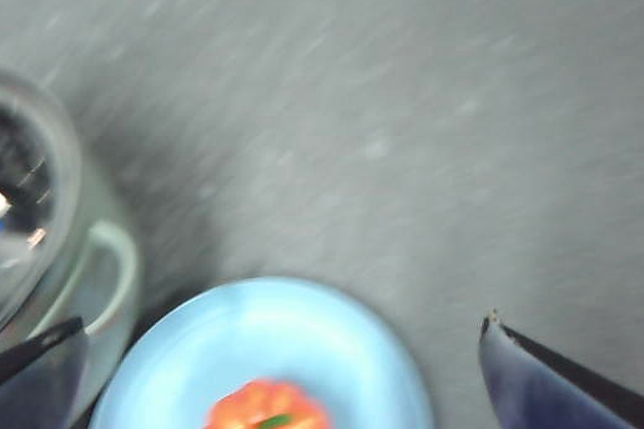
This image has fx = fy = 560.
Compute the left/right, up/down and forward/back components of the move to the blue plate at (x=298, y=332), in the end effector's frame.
0.009 metres to the right, 0.135 metres down, 0.215 metres forward.
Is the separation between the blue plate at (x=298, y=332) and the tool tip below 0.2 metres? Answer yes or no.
No.
